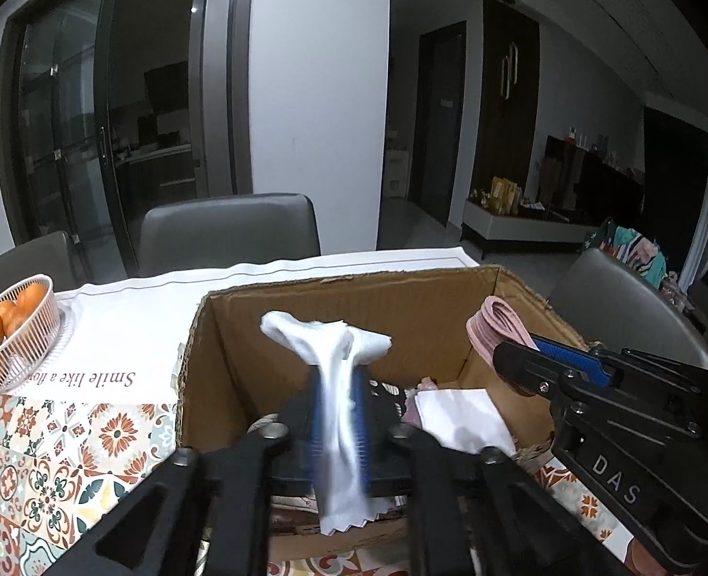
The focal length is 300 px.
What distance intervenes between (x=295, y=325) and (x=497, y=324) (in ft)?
0.323

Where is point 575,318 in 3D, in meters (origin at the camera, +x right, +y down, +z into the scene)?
(0.389, 0.049, 0.412)

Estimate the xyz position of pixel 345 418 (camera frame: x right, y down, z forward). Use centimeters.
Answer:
(-0.3, 4.4, 9.4)

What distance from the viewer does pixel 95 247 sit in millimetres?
1175

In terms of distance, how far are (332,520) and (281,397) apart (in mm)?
180

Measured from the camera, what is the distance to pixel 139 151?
8.191ft

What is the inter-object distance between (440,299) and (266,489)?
0.651 feet

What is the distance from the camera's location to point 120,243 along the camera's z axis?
3.943 ft

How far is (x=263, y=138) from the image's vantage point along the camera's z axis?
42.90 inches

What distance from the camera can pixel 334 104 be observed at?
1082 mm

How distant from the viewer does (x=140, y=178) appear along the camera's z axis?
8.112 ft

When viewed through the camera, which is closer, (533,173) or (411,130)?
(533,173)

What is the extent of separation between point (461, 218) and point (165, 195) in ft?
9.929

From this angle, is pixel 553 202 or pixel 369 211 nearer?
pixel 369 211

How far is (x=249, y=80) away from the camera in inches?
36.80

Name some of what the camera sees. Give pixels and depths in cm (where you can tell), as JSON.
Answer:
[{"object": "open cardboard box", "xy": [342, 304], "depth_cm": 20.7}, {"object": "pink cloth", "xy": [499, 328], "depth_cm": 13.5}, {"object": "white cloth", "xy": [330, 357], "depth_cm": 11.2}, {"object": "patterned tablecloth", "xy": [52, 453]}, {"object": "white runner", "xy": [115, 318], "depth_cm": 36.2}]

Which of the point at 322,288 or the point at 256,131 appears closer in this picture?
the point at 322,288

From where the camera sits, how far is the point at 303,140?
1140mm
